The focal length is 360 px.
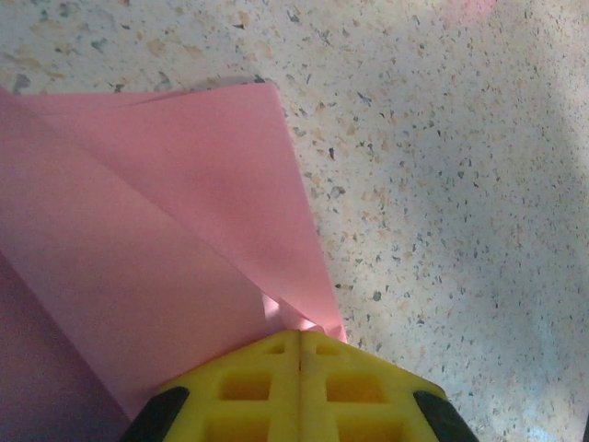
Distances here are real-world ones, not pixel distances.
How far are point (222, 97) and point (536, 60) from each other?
0.208 meters

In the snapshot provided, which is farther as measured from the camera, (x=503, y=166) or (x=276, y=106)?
(x=503, y=166)

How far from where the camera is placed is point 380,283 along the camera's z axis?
0.119m

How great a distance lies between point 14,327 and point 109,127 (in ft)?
0.136

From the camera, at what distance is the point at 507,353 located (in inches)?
6.34

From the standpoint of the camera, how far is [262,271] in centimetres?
9.3

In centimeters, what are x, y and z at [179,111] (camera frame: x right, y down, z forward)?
(-2.7, -2.5, 8.3)

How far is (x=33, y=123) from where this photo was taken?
6.5 centimetres

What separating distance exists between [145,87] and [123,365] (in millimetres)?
60

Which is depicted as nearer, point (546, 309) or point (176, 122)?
point (176, 122)

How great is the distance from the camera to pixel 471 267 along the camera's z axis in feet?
0.493

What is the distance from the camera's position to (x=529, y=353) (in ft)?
0.566

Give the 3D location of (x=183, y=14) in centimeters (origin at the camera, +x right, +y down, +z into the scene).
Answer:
(-2.7, -5.1, 8.8)

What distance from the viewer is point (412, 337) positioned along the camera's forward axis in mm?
125

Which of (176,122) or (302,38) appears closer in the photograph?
(176,122)

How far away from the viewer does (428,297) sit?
13.2 centimetres

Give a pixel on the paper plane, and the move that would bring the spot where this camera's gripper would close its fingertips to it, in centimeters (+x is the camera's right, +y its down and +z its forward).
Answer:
[167, 231], offset (-2.9, -3.2, -1.4)

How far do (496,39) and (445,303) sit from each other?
0.140 m
